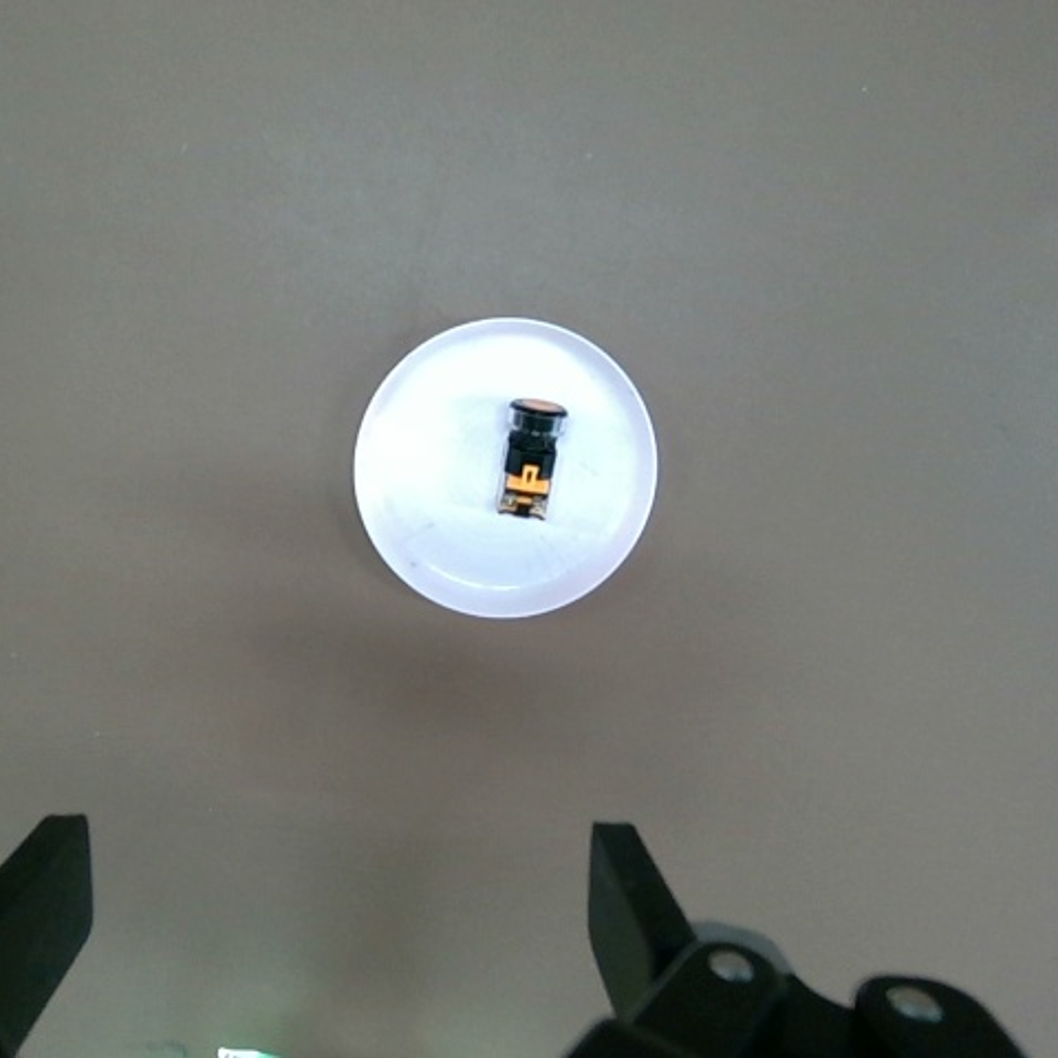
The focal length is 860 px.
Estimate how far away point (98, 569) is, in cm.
56.9
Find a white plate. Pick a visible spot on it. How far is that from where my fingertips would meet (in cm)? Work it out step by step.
Where the fingertips would meet: pixel (348, 843), depth: about 16.4 cm
White plate: pixel (430, 441), depth: about 53.7 cm
Ahead = object depth - fingertip depth = 53.7 - 16.4 = 37.3 cm
Right of the fingertips: about 2.7 cm
Down from the fingertips: about -11.7 cm
Straight-line distance = sqrt(ahead^2 + right^2 + down^2) = sqrt(37.3^2 + 2.7^2 + (-11.7)^2) = 39.2 cm
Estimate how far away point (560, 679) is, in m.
0.570
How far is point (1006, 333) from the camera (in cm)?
51.2
